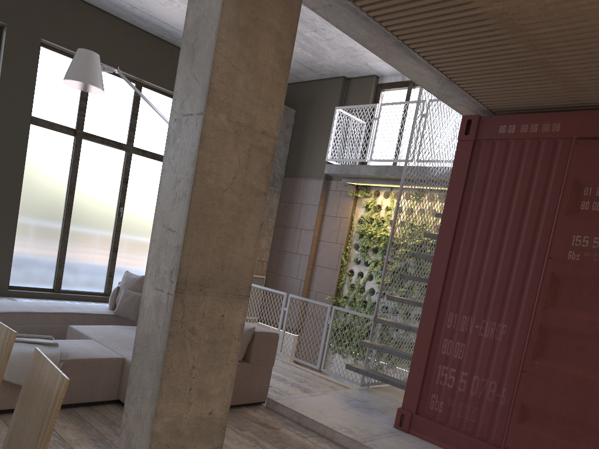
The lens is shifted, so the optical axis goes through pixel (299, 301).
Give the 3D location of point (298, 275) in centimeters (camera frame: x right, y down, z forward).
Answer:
(-3, -54, 1037)

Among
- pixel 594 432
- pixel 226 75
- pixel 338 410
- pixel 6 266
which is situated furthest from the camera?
pixel 6 266

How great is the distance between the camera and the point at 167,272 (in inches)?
110

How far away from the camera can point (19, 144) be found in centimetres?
837

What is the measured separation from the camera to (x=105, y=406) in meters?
4.54

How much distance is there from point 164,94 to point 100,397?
7.54 metres

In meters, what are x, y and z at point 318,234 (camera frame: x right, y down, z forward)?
(0.38, -1.35, 10.22)

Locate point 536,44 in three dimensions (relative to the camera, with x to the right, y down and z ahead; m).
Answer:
(1.53, -1.67, 3.32)

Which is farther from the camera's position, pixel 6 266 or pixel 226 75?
pixel 6 266

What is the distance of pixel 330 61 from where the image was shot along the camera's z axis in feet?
30.4

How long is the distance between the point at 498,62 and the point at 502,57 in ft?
0.32

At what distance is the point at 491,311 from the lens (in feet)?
15.0

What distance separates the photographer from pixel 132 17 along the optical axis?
8.97m

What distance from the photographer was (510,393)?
4422 mm

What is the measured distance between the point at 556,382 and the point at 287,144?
8.03 m

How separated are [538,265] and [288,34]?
2.79 m

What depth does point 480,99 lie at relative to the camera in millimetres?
4512

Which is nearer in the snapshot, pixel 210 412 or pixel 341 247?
pixel 210 412

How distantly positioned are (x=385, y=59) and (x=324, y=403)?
134 inches

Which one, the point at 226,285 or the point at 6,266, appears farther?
the point at 6,266

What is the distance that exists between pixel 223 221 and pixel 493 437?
315 centimetres

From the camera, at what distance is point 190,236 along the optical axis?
8.97ft

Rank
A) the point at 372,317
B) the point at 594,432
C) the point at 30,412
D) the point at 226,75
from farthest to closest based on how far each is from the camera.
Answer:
the point at 372,317
the point at 594,432
the point at 226,75
the point at 30,412
